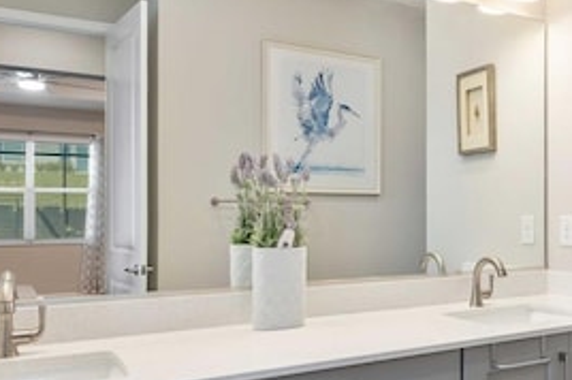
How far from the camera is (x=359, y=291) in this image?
2.09 meters

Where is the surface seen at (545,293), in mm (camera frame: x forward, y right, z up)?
(2355, 1064, -426)

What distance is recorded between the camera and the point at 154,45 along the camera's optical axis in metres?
1.93

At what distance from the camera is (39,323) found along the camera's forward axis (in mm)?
1673

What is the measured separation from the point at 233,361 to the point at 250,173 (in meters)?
0.66

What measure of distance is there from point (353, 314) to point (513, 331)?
0.58 meters

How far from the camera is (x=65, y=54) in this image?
1.85m

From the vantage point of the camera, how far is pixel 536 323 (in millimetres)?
1809

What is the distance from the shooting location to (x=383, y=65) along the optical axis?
2221 millimetres

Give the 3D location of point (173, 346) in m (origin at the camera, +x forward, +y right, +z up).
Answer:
(1.66, -0.27, -0.40)

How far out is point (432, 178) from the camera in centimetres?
230

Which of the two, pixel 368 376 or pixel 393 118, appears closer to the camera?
pixel 368 376

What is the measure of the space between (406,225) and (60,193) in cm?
112

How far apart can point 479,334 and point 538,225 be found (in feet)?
3.16

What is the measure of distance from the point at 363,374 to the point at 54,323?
2.66 feet

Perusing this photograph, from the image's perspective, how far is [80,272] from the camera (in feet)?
5.94

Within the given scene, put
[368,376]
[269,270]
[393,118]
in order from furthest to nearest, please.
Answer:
[393,118]
[269,270]
[368,376]

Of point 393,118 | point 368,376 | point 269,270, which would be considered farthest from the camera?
point 393,118

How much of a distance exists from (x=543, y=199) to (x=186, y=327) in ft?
4.89

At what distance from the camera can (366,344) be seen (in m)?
1.56

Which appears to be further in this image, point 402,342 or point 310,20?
point 310,20

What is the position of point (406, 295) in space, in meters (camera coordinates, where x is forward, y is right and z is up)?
(2.18, 0.44, -0.38)
